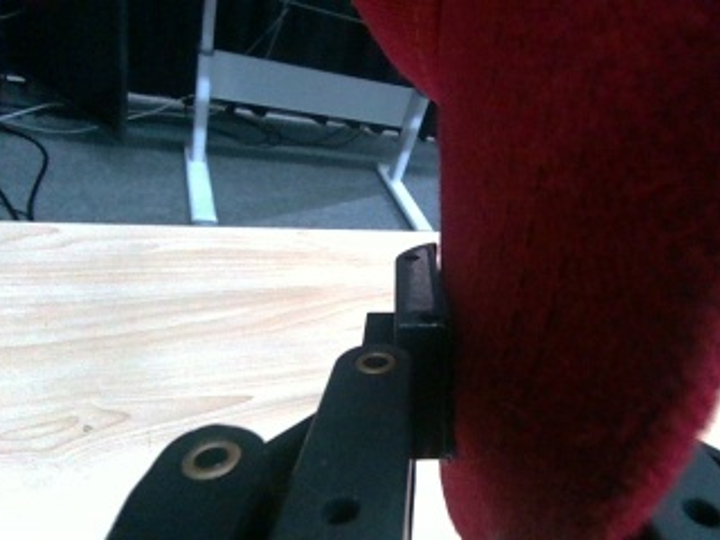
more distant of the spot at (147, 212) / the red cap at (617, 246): the spot at (147, 212)
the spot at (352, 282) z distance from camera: 0.5 metres
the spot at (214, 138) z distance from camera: 1.8 metres
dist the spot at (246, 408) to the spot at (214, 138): 1.7 metres
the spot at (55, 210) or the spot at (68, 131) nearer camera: the spot at (55, 210)
